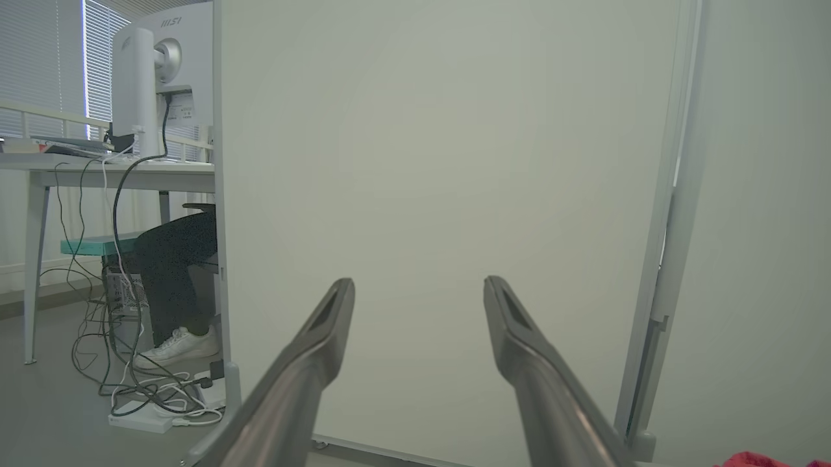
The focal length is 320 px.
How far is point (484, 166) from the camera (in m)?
0.660
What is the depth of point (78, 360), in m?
1.308
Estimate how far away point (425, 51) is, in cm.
64.9
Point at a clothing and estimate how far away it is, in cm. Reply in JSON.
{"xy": [174, 245], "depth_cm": 132.6}
